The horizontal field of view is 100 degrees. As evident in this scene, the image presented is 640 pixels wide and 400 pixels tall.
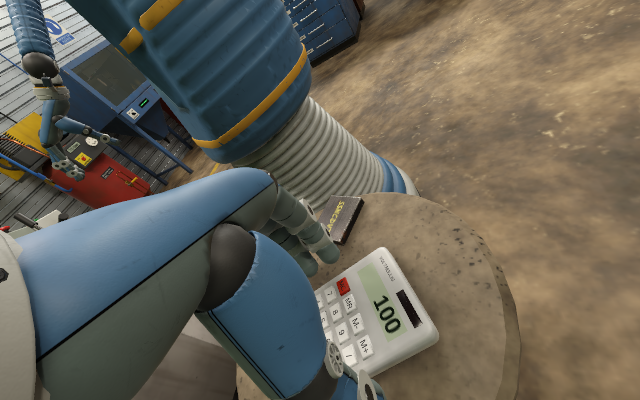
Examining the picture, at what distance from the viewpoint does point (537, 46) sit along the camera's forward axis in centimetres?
126.8

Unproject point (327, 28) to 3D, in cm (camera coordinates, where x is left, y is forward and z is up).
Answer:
(-7.2, 259.2, 165.7)

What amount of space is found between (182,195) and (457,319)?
231 mm

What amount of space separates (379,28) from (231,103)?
262.0cm

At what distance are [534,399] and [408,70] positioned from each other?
1779mm

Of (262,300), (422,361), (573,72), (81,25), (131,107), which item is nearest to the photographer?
(262,300)

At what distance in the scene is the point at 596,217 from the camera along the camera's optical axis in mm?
742

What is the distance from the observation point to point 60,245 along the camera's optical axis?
0.069 m

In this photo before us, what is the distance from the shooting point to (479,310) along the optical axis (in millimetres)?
221

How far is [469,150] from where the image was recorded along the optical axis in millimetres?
1119

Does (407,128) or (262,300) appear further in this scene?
(407,128)

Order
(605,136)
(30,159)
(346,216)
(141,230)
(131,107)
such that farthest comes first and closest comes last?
(131,107) > (30,159) > (605,136) > (346,216) > (141,230)

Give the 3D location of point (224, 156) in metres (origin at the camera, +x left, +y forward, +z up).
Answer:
(0.229, 0.645, 0.105)

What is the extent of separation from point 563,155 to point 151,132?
348.8cm

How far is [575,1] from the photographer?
1.311 metres

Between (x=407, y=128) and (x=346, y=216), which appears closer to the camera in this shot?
(x=346, y=216)

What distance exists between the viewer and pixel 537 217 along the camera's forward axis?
2.702 feet

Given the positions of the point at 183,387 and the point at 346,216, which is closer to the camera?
the point at 346,216

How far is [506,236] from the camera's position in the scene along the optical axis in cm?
83.9

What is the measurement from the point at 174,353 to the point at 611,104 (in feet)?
5.274

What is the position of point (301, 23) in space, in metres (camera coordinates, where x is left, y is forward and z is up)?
(0.179, 2.597, 1.709)

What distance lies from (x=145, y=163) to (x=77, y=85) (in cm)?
112.0

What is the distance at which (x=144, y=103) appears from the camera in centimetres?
276.4
